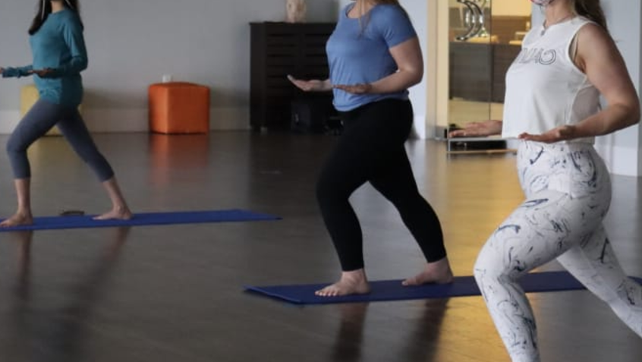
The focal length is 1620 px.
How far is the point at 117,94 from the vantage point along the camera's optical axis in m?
17.3

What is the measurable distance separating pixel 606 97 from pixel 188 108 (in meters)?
12.4

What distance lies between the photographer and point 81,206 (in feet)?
34.6

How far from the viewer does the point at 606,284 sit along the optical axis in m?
5.17

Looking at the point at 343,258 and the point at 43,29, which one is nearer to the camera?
the point at 343,258

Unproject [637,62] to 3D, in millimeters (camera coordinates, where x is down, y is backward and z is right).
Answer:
(-963, -13109, 2581)

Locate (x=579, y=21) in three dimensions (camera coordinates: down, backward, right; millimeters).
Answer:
(-496, -5018, 805)

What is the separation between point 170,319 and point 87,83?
35.1 feet

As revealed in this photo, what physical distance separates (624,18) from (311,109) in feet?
16.0

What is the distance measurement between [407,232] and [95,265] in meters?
2.14

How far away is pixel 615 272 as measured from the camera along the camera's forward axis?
516 cm

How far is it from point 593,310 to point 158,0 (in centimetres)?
1116

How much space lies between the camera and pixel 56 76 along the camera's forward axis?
931 cm

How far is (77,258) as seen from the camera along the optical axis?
8.35 metres

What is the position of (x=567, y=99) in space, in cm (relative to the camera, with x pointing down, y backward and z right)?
(-25, -496, 76)

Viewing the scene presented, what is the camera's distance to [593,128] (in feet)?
15.7

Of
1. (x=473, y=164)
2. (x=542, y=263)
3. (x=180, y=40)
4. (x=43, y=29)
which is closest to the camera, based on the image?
(x=542, y=263)

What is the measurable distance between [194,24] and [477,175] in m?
5.62

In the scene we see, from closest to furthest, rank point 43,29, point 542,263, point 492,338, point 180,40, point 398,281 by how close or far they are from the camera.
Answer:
point 542,263 < point 492,338 < point 398,281 < point 43,29 < point 180,40

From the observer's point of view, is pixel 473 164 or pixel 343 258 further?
pixel 473 164

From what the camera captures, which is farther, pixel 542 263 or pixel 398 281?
pixel 398 281

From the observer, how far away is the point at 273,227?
31.6 ft

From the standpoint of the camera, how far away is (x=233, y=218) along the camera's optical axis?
32.7 ft
